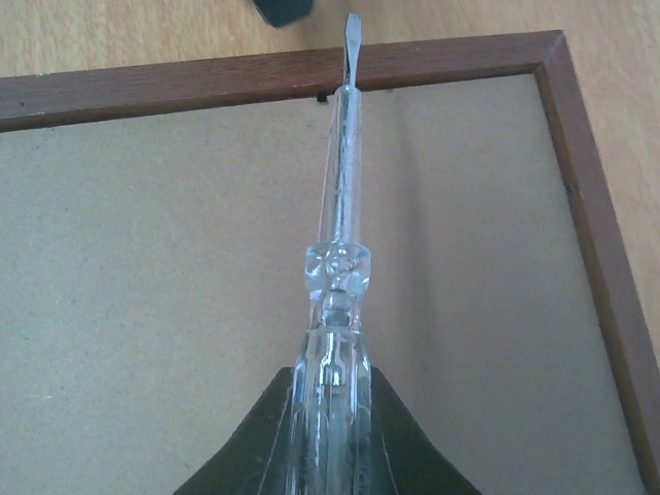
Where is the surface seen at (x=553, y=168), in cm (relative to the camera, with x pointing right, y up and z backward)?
(10.5, 3.5, -18.6)

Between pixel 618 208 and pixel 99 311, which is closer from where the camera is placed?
pixel 99 311

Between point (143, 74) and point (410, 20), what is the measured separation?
4.79 inches

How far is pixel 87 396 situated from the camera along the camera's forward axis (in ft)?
0.455

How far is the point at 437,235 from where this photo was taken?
170 mm

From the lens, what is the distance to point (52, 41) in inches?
6.24

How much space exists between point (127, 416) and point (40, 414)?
0.092 ft

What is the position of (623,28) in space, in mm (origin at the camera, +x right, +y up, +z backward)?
(155, 113, -211)

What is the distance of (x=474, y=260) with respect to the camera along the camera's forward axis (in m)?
0.172

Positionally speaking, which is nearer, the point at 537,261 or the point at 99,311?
the point at 99,311

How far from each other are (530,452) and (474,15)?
0.200 m

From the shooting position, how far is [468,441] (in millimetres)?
162

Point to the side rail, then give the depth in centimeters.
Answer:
[207,84], 16.1 centimeters

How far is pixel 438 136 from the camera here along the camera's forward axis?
177 millimetres

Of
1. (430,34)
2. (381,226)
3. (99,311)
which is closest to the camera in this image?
(99,311)

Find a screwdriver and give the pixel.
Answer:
(340, 206)

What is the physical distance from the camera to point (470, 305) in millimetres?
169

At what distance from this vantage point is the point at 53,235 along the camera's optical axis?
0.475ft

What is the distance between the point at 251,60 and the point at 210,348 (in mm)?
117
